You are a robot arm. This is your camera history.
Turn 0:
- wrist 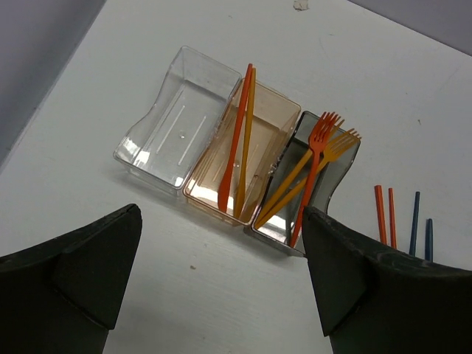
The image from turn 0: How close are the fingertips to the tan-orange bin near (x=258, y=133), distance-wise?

The tan-orange bin near (x=258, y=133) is 26.8 cm away.

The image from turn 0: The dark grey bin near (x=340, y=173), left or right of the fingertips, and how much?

Estimate: 13.9 cm to the right.

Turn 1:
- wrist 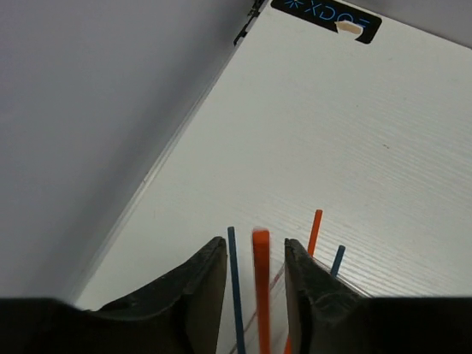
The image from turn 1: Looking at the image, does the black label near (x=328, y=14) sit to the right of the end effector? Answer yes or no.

Yes

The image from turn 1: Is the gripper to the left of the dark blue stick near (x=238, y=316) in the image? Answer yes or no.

No

